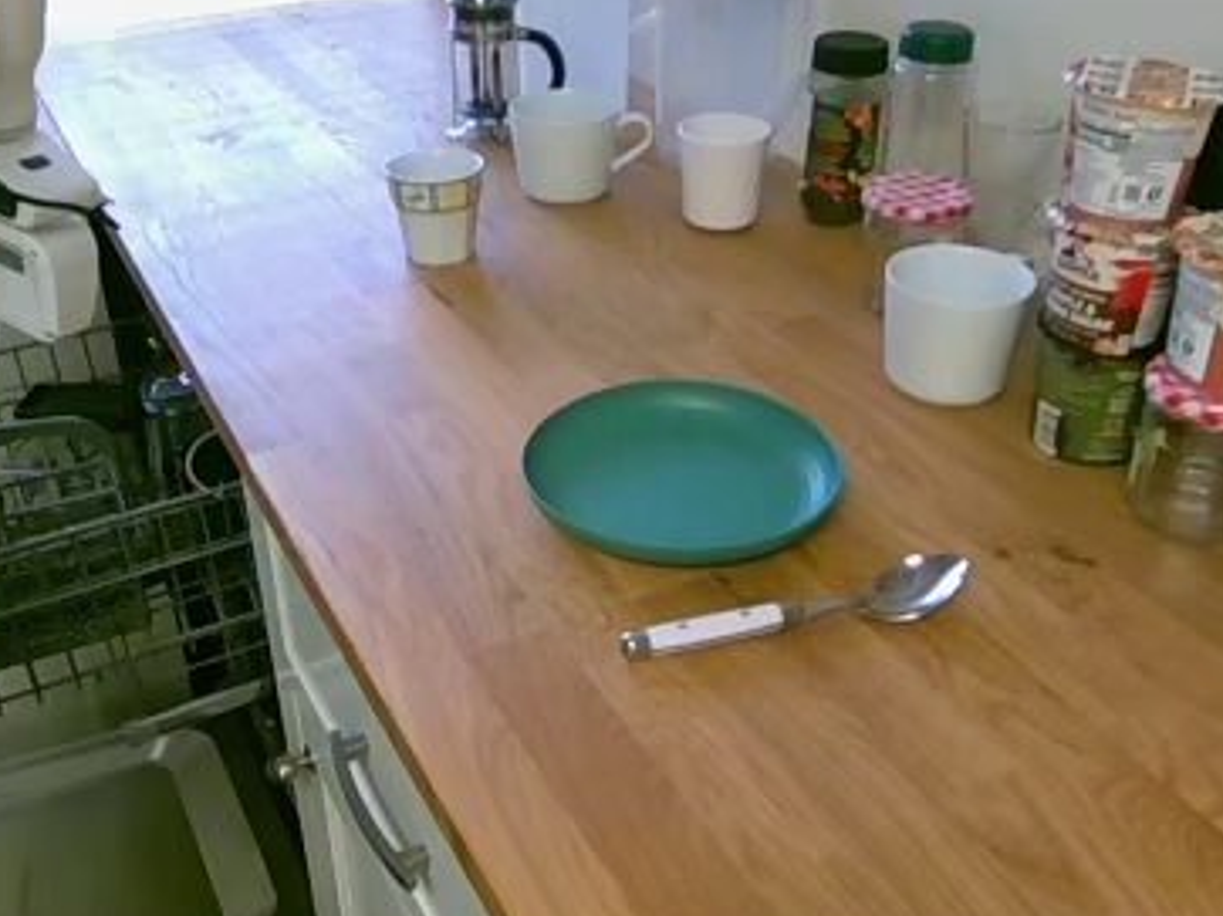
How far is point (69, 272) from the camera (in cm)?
82.4
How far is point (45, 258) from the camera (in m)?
0.806
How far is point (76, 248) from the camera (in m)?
0.827
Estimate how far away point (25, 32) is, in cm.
77.7
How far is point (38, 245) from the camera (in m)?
0.803
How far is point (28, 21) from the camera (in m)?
0.776
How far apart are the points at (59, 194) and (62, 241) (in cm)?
2.9
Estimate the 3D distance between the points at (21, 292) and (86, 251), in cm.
4.7
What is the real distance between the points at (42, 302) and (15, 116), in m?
0.113
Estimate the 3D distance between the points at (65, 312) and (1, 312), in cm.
4.6
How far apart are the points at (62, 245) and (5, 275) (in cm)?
4.6
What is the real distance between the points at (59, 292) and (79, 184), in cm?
7.0
